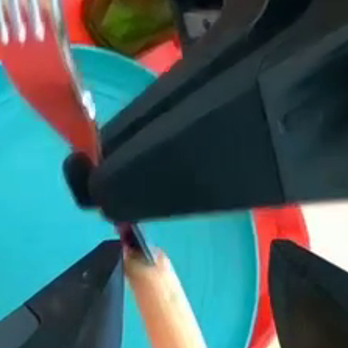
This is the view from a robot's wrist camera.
z offset the spot at (0,303) from the spot at (308,342):
186 millimeters.
camera range to the fork seen at (36,38):
77 millimeters.
the spot at (38,171) distance from lens:
309 millimeters.
the spot at (238,220)/the spot at (319,167) closer to camera:
The spot at (319,167).
distance camera to the spot at (83,331):
70 millimeters.
Euclidean the fork seen at (36,38)–the spot at (0,303):
228 millimeters.
